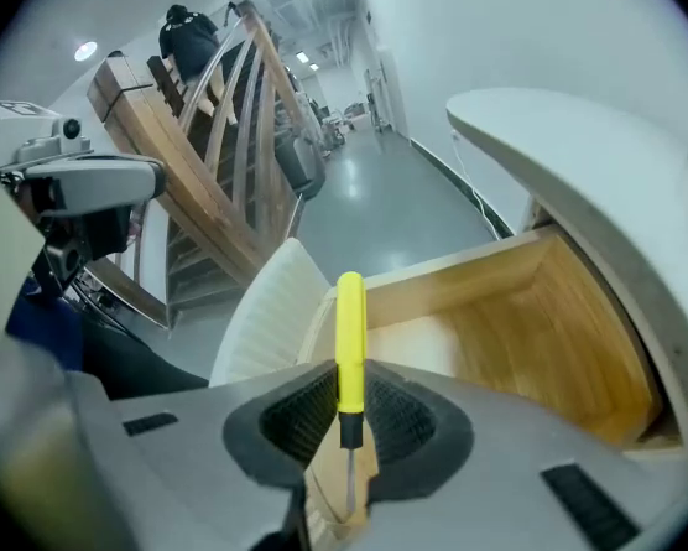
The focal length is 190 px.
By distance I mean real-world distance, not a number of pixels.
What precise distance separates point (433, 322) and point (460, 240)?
967 millimetres

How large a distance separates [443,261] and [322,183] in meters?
2.13

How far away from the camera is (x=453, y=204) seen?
3.797ft

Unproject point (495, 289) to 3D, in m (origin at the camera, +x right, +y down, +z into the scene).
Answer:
(0.194, 0.019, 0.202)

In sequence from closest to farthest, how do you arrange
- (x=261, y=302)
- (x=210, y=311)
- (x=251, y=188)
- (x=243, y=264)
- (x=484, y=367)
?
(x=261, y=302)
(x=484, y=367)
(x=243, y=264)
(x=251, y=188)
(x=210, y=311)

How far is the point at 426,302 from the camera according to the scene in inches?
8.50

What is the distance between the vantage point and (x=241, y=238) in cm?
73.4

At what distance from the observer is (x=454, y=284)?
0.626 feet

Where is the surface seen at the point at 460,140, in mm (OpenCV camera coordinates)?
(774, -886, 946)

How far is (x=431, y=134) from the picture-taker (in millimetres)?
1355

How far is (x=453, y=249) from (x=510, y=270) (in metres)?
0.91

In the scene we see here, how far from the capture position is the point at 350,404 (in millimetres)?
105

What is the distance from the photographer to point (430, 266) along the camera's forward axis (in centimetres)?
17.8

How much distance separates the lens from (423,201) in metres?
1.30

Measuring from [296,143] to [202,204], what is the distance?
56.52 inches

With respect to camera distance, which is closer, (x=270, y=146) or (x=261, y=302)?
(x=261, y=302)

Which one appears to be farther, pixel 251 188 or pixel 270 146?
pixel 270 146

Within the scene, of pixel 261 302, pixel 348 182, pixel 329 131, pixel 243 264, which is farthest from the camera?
pixel 329 131

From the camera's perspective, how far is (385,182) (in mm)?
1649

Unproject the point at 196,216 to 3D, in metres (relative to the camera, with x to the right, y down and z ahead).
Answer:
(-0.553, -0.215, 0.577)

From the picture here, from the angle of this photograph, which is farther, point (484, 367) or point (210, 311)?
point (210, 311)

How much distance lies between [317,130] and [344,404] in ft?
10.40

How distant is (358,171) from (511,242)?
2175 mm
